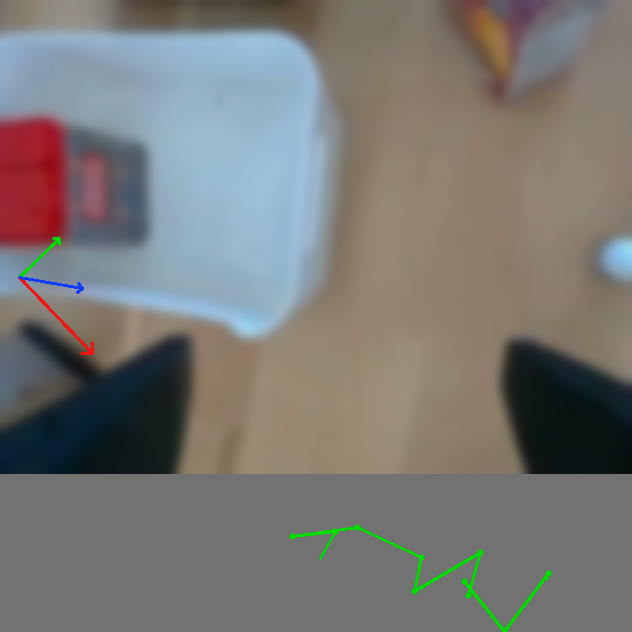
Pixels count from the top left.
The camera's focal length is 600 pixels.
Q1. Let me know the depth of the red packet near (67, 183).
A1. 0.311 m

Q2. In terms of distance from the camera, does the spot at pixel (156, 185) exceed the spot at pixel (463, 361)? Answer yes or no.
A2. Yes

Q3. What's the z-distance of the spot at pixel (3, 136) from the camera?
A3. 0.313 m

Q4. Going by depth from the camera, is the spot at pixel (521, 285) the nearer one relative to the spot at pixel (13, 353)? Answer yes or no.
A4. Yes

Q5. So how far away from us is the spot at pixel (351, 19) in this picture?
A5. 0.347 m

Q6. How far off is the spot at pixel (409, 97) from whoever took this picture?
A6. 0.336 m

